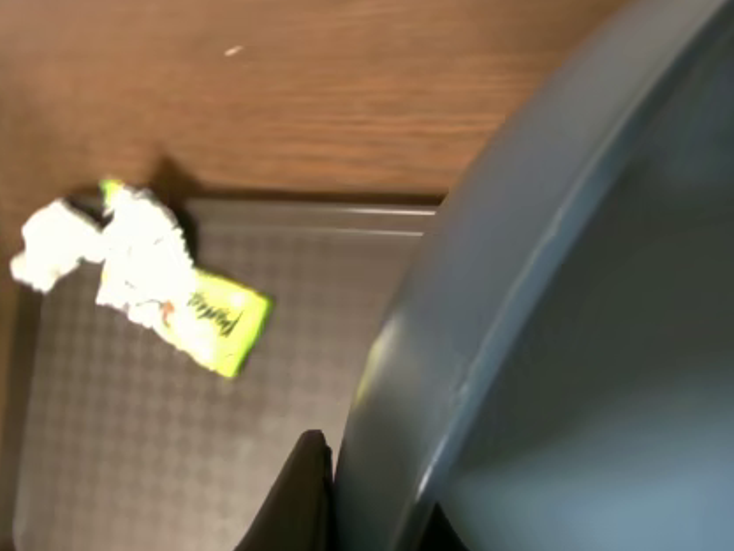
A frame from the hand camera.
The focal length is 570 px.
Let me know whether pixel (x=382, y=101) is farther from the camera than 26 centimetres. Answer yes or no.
yes
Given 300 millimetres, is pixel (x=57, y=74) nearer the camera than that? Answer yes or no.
no
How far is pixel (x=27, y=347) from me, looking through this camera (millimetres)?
Maybe 423 millimetres.
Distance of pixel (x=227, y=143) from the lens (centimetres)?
The camera is 39.9 centimetres from pixel (x=227, y=143).
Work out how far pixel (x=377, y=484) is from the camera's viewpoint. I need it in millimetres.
It's roughly 71 millimetres from the lens.
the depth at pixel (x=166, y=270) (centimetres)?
It's about 38.5 centimetres away.
